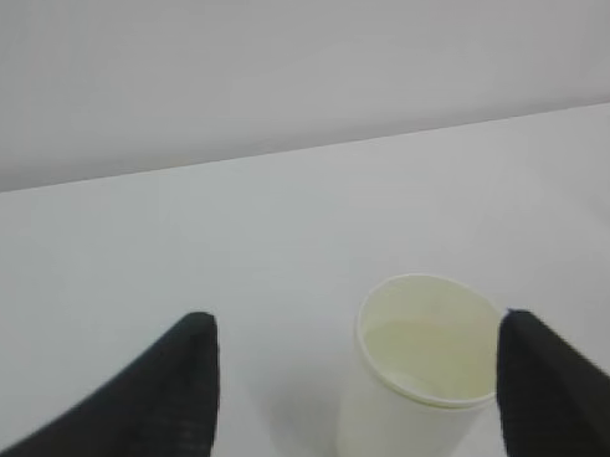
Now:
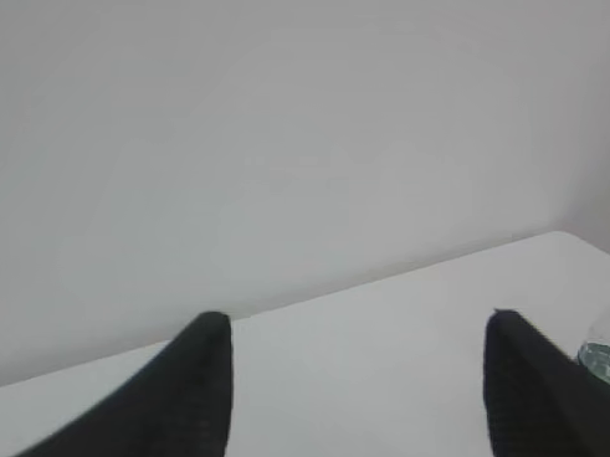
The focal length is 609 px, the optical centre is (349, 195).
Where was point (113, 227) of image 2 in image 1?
[194, 4]
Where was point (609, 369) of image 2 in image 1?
out of view
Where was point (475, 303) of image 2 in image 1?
[578, 155]
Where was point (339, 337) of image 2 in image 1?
[432, 172]
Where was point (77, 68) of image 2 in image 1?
out of view
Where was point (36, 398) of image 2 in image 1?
[107, 196]
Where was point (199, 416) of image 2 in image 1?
on the gripper
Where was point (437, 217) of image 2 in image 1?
[542, 57]
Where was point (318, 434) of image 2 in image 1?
[420, 262]
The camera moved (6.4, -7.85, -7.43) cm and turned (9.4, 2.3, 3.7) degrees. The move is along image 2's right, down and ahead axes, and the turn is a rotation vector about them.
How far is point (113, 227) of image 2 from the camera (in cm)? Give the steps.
In image 1: (194, 4)
Lens distortion: small
Without the rotation = (194, 4) rotated by (-9.4, -2.3, -3.7) degrees = (165, 118)
Disparity in y = 118 − 227 = -109 px
Pixels from centre = 118 − 195 = -77 px
Depth = (focal length × move down − pixels from centre × move ahead) ÷ disparity = (609 × (-7.85) − (-77) × (-7.43)) ÷ (-109) = (-4780.65 − 572.11) ÷ (-109) = -5352.76 ÷ (-109) = 49.1 cm
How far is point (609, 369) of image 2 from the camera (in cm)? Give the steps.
In image 1: out of view, so can't triangulate
Estimated depth ≈ 50.4 cm
